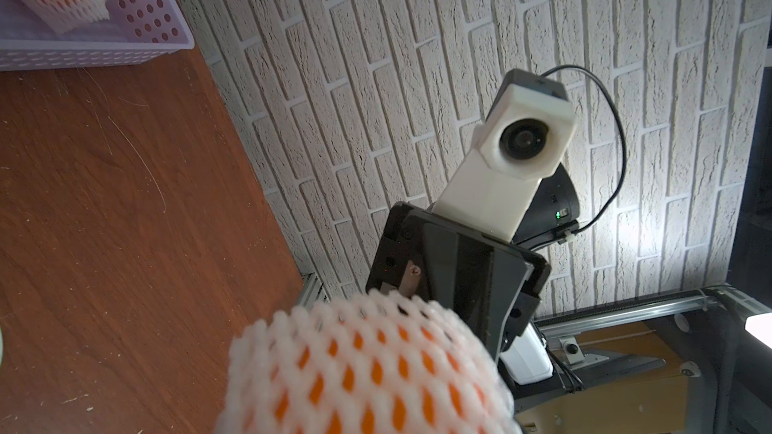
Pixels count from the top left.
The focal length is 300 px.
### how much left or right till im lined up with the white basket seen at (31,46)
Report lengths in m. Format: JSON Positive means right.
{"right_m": -0.25}

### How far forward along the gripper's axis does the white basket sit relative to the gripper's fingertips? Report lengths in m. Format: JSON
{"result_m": 0.19}

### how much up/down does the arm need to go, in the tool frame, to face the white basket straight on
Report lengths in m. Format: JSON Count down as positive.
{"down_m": -0.10}

